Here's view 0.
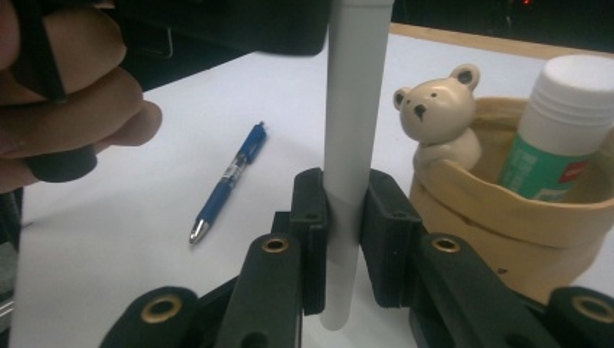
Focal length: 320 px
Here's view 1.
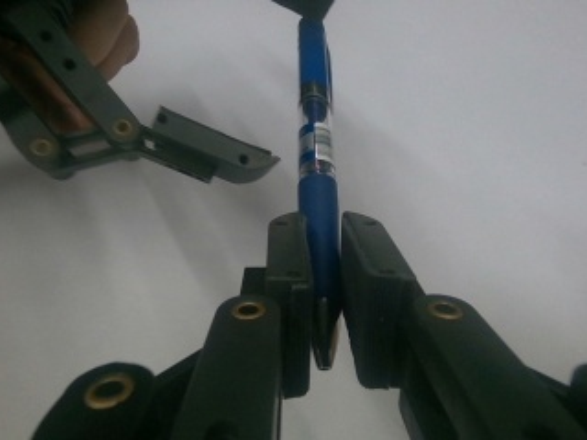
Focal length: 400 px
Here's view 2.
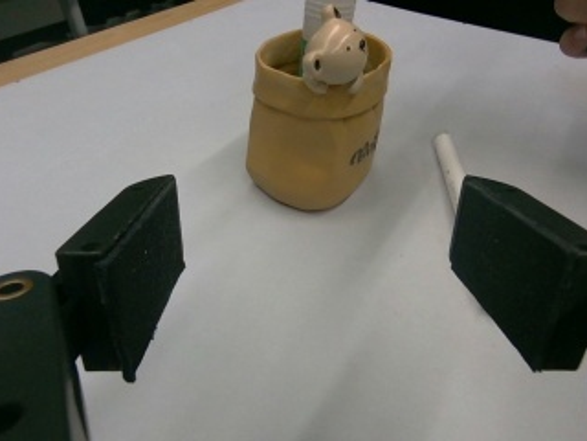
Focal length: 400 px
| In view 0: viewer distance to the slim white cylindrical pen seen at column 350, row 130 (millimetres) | 66 |
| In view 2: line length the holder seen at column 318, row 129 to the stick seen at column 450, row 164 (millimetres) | 108 |
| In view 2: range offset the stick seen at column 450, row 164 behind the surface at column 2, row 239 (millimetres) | 45 |
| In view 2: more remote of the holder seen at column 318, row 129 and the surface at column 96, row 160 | surface at column 96, row 160 |
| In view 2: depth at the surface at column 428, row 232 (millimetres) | 226 |
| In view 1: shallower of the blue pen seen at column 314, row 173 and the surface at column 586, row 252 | blue pen seen at column 314, row 173 |
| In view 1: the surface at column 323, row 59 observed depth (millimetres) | 139 |
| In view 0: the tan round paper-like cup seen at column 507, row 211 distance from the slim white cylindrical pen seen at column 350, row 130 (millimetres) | 76 |
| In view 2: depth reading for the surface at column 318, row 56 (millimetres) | 165 |
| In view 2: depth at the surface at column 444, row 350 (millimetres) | 176 |
